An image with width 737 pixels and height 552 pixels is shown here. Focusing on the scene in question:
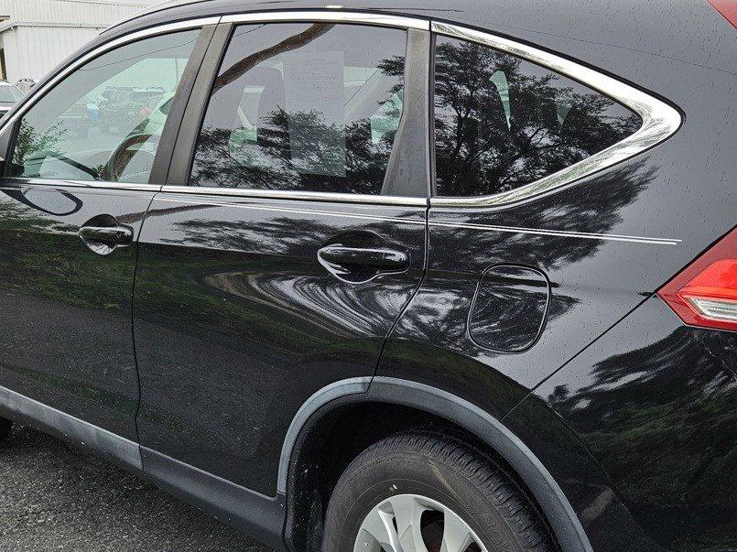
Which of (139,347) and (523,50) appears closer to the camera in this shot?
(523,50)

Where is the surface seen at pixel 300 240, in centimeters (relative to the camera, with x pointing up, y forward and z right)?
(9, 258, -16)

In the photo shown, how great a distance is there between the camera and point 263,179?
9.20 feet

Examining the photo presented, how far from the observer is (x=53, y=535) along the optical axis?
3712 mm

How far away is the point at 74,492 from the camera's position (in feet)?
13.4

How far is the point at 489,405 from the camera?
2.09m

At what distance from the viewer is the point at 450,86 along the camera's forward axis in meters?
2.40

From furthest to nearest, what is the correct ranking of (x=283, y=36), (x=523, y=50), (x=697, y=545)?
1. (x=283, y=36)
2. (x=523, y=50)
3. (x=697, y=545)

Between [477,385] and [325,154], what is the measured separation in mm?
833

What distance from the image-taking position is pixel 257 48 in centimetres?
295

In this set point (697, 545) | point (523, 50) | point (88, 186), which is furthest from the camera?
point (88, 186)

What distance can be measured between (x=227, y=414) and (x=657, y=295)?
139 centimetres

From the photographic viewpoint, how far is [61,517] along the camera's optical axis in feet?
12.7

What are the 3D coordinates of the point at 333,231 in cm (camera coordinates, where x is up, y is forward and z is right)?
(11, 250, -8)

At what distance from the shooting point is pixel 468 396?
7.00ft

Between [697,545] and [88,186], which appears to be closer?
[697,545]

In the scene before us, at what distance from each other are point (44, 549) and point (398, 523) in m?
1.74

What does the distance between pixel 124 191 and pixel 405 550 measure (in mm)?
1488

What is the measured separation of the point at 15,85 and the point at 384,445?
31.9 m

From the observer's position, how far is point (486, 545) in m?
2.14

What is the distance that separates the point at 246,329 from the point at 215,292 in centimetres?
17

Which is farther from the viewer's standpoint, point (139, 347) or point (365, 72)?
point (139, 347)

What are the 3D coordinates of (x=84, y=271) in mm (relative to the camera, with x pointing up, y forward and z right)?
(8, 3315, -876)
